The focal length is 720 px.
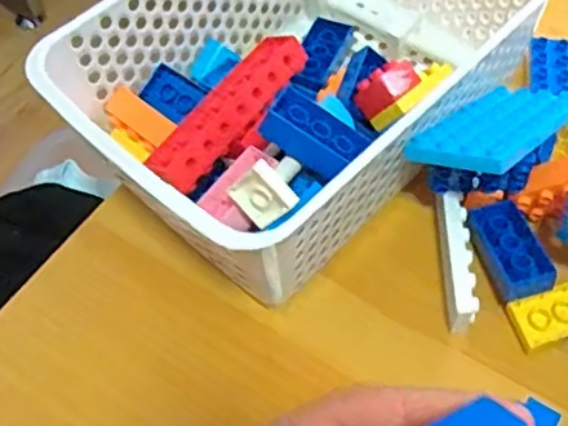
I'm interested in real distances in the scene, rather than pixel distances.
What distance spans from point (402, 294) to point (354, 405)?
210mm

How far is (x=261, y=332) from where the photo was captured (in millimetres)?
500

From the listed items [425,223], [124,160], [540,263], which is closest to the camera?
[124,160]

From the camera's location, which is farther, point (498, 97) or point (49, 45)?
point (498, 97)

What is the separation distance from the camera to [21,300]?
480mm

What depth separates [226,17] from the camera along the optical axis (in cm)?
54.0

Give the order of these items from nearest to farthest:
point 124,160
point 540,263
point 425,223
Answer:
1. point 124,160
2. point 540,263
3. point 425,223

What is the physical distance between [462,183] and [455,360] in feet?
0.372

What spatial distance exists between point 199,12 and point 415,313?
0.260 meters

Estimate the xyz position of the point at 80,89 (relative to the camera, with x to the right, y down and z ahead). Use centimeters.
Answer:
(-13.2, -8.1, 47.9)

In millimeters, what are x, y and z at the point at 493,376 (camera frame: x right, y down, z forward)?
(134, 104, 454)

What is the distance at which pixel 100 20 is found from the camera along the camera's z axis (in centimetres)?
46.3

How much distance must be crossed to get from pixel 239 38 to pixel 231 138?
13.9cm

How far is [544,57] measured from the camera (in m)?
0.536

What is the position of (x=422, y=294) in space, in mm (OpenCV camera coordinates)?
(92, 54, 472)

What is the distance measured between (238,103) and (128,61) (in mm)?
93

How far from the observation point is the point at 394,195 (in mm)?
491

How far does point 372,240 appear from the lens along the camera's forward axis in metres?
0.481

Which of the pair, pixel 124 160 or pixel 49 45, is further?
pixel 49 45

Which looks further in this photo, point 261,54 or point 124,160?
point 261,54

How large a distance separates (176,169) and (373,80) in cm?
14.1

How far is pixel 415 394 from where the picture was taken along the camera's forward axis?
0.879ft

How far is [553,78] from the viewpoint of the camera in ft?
1.718
